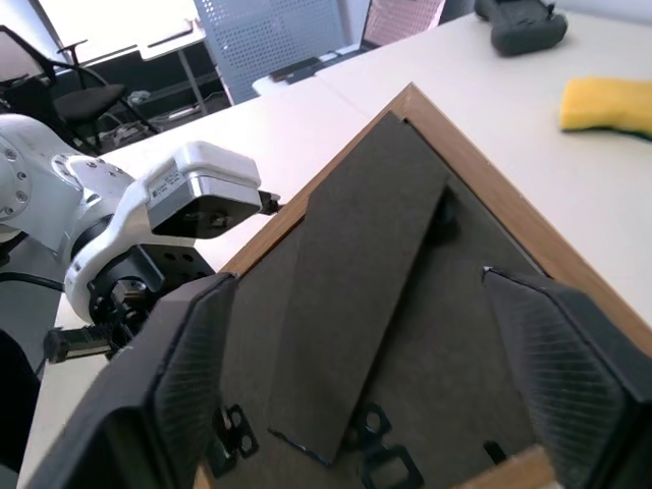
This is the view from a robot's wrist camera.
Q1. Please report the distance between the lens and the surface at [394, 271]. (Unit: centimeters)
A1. 13.6 centimeters.

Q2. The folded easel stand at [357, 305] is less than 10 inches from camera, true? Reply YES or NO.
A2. YES

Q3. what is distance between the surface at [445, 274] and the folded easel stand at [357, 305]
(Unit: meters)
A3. Estimated: 0.035 meters.

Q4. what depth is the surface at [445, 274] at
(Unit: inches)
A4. Its depth is about 4.6 inches.

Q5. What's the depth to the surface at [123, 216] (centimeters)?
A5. Roughly 18.9 centimeters.

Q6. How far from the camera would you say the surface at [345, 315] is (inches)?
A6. The surface at [345, 315] sits about 5.6 inches away.

